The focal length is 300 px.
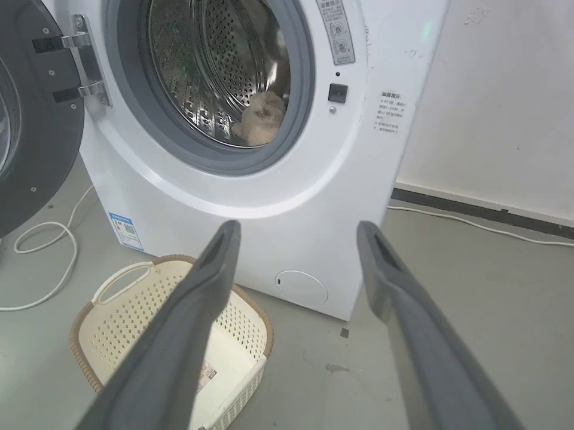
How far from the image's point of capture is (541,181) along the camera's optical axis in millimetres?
814

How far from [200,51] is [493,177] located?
2.979 ft

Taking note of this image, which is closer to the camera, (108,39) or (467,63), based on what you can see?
(108,39)

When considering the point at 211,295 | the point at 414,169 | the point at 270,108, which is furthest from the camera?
the point at 414,169

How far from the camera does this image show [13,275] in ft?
2.388

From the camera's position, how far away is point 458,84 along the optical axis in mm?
752

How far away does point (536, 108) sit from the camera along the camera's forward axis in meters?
0.719

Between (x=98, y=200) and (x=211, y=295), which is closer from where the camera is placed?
(x=211, y=295)

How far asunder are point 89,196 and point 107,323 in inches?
25.18

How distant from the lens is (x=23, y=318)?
0.637 meters

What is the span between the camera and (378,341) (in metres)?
0.624

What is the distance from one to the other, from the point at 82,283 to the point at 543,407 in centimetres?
102.6

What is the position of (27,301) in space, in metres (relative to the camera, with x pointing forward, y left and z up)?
(0.669, 0.608, -0.204)

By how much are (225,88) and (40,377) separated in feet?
2.593

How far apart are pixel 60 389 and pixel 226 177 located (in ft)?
1.654

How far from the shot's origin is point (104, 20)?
0.428 meters

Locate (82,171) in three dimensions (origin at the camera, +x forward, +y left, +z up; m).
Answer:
(1.110, 0.782, 0.168)

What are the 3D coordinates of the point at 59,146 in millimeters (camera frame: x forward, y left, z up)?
(480, 379, 114)

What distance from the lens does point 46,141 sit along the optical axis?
0.461 m

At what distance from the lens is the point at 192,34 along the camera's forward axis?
724mm

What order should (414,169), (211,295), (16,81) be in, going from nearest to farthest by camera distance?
(211,295) → (16,81) → (414,169)

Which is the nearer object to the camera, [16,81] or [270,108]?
[16,81]

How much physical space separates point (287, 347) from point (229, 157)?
405 mm
